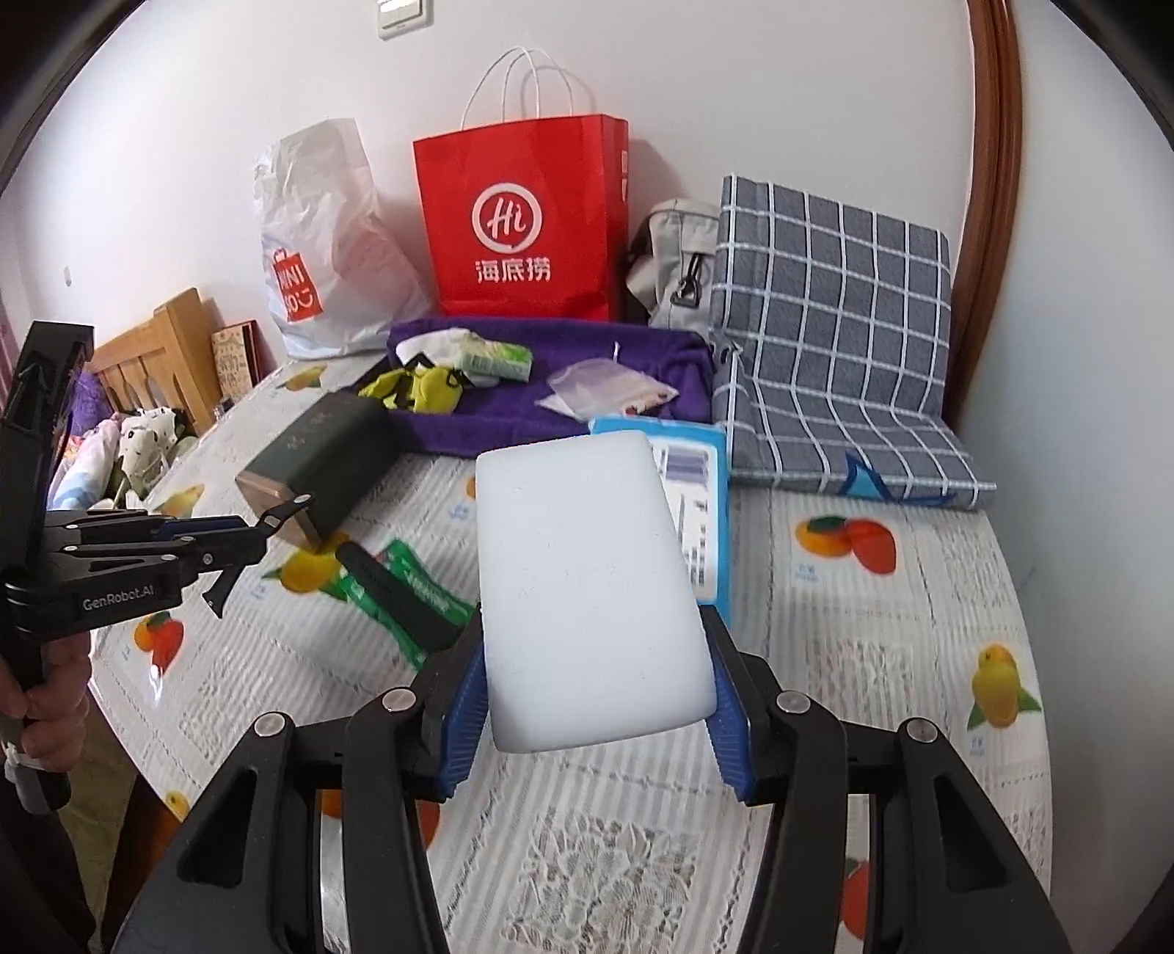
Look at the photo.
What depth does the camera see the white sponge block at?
103mm
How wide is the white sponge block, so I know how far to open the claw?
49mm
